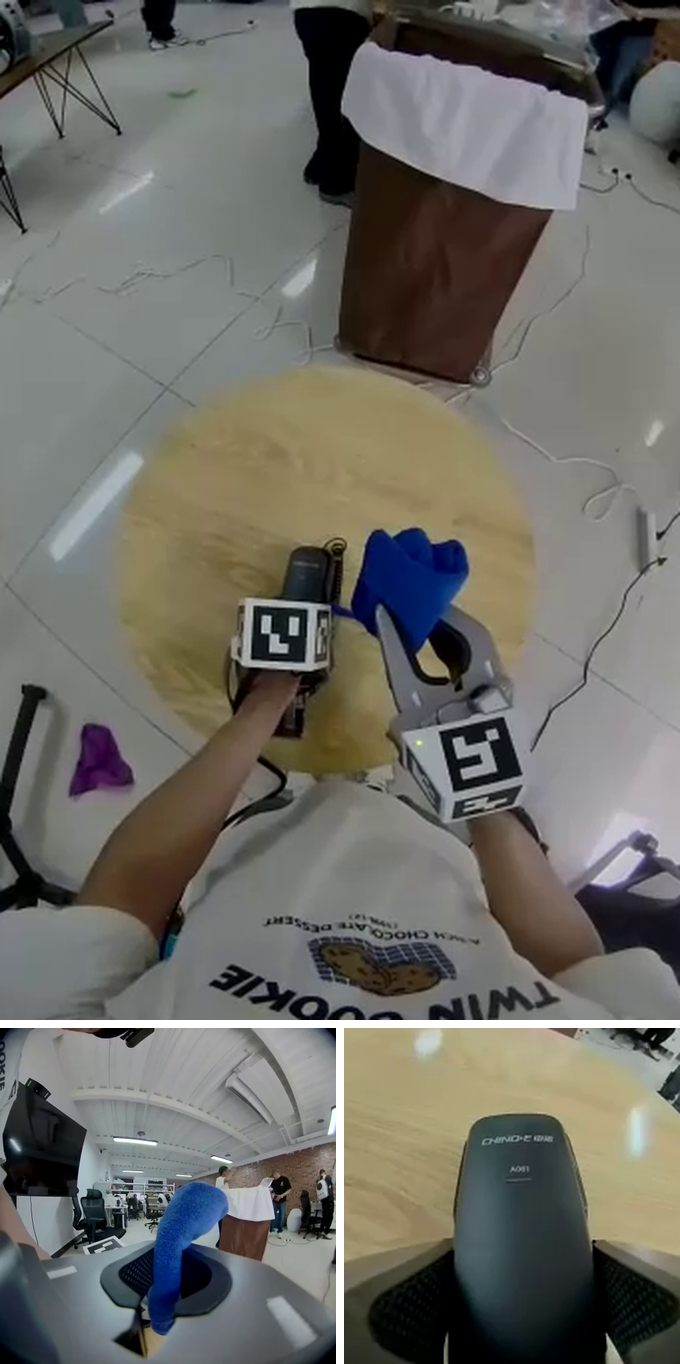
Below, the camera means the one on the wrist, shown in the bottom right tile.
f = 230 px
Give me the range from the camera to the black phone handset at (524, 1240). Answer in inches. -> It's about 4.1 in away.
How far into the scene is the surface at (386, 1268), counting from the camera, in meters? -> Looks like 0.085 m.
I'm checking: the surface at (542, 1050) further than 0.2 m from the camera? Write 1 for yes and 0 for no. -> 1
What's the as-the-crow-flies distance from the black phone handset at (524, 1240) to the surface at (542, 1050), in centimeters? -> My estimate is 28.0 cm.
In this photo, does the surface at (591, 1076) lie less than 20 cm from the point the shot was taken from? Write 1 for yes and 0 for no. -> 0
